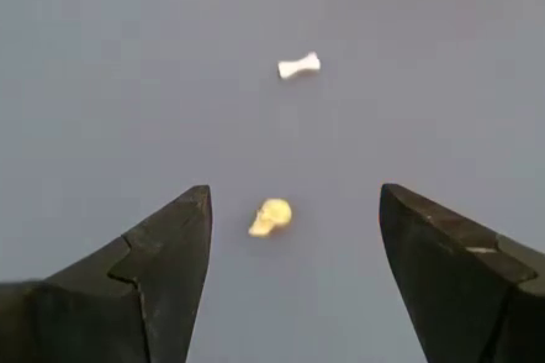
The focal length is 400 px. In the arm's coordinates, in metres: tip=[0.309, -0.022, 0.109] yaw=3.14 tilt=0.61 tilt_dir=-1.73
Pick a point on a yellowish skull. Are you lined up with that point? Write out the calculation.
Yellowish skull: pixel (270, 217)
Where the gripper would land if lowered straight down: (257, 221)
Gap right in the image ≈ 0.006 m
Gap up in the image ≈ 0.002 m
Image right, in the arm's axes = (cos(yaw), sin(yaw)) = (cos(3.14), sin(3.14)) = (-1.000, 0.002)
Image up, in the arm's axes = (-sin(yaw), cos(yaw)) = (-0.002, -1.000)
Move = gap right * image right + gap up * image up = 0.006 * (-1.000, 0.002) + 0.002 * (-0.002, -1.000) = (-0.006, -0.002) m
Goal = tip + move = (0.309, -0.022) + (-0.006, -0.002) = (0.303, -0.024) m
Distance to move = sqrt((-0.006)^2 + (-0.002)^2) = 0.006 m
Lined up (within 0.02 m)? 0.006 < 0.02, so yes
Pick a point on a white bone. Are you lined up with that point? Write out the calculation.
White bone: pixel (299, 68)
Where the gripper would land if lowered straight down: (257, 221)
Gap right in the image ≈ 0.025 m
Gap up in the image ≈ 0.088 m
Image right, in the arm's axes = (cos(yaw), sin(yaw)) = (cos(3.14), sin(3.14)) = (-1.000, 0.002)
Image up, in the arm's axes = (-sin(yaw), cos(yaw)) = (-0.002, -1.000)
Move = gap right * image right + gap up * image up = 0.025 * (-1.000, 0.002) + 0.088 * (-0.002, -1.000) = (-0.025, -0.088) m
Goal = tip + move = (0.309, -0.022) + (-0.025, -0.088) = (0.284, -0.110) m
Distance to move = sqrt((-0.025)^2 + (-0.088)^2) = 0.091 m
Lined up (within 0.02 m)? 0.091 >= 0.02, so no
